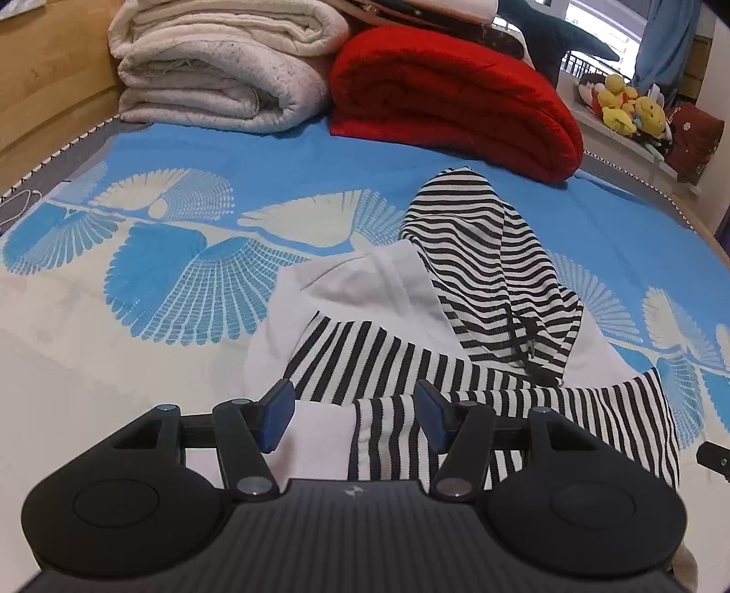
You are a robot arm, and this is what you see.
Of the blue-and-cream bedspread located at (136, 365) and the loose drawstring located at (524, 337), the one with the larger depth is the loose drawstring.
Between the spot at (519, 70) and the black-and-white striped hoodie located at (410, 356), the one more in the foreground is the black-and-white striped hoodie located at (410, 356).
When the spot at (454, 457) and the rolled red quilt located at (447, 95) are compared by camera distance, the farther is the rolled red quilt located at (447, 95).
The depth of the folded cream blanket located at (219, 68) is 52.8 centimeters.
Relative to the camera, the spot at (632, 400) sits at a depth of 25.5 centimeters.
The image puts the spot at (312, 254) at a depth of 36.9 centimeters.
